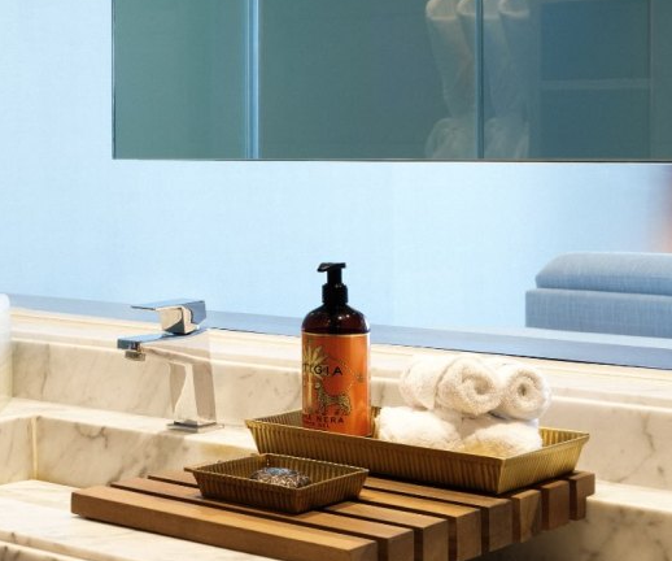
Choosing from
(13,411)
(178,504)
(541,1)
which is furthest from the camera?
(13,411)

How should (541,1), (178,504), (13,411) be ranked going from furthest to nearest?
(13,411) → (541,1) → (178,504)

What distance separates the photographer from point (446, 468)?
1.48 metres

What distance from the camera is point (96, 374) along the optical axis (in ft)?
6.74

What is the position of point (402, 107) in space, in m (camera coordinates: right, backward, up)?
(0.08, -1.87, 0.21)

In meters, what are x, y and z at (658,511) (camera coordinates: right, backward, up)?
(0.31, -1.49, -0.22)

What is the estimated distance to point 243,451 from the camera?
1761mm

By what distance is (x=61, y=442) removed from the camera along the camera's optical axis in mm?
1976

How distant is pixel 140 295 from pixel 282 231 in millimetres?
302

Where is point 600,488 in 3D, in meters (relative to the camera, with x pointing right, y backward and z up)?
(0.27, -1.60, -0.21)

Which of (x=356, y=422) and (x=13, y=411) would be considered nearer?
(x=356, y=422)

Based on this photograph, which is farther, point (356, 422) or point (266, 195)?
point (266, 195)

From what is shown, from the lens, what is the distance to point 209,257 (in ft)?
7.08

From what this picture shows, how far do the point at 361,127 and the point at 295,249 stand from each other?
0.22 meters

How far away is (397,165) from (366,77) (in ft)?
0.39

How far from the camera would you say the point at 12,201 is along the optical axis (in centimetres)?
237

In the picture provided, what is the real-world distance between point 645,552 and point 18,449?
870 millimetres

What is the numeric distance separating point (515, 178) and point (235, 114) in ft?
1.51

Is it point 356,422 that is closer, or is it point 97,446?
point 356,422

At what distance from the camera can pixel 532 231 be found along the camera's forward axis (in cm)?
180

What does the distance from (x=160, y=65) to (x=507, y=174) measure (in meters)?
0.60

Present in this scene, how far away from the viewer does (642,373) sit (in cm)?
173

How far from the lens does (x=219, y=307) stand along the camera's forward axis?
2151 millimetres
